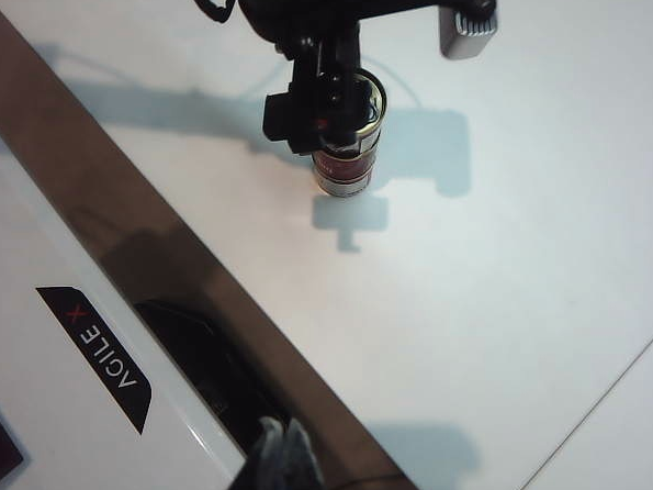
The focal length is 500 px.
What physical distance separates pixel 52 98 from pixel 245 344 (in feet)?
2.521

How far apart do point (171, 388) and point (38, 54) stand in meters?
0.346

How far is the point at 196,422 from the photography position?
393 mm

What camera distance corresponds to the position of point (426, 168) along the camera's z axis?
17.66 inches

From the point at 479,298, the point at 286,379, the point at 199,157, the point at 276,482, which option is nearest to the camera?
the point at 276,482

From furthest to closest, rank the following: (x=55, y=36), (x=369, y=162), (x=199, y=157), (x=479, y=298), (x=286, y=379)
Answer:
(x=286, y=379)
(x=55, y=36)
(x=199, y=157)
(x=479, y=298)
(x=369, y=162)

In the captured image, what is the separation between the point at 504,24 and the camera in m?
0.491

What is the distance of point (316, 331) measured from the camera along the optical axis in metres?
0.408

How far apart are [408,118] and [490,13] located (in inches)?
8.97

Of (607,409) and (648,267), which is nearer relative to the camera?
(607,409)

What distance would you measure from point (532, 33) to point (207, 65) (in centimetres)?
31.9

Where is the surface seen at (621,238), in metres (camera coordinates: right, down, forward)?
(0.254, -0.005, 0.428)

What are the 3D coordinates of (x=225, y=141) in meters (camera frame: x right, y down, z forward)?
(-0.093, -0.095, 0.458)

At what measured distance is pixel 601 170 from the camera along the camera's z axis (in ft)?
1.464

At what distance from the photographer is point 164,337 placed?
3.412ft

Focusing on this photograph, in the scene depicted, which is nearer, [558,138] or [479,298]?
[479,298]

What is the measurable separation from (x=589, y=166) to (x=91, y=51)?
1.576 feet

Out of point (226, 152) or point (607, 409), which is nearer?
point (607, 409)

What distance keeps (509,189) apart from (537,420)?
0.631ft

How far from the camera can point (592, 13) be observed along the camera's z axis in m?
0.494

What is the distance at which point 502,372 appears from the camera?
398mm

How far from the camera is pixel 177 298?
1.191 m

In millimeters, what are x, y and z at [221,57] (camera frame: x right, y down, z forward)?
(-102, -181, 483)
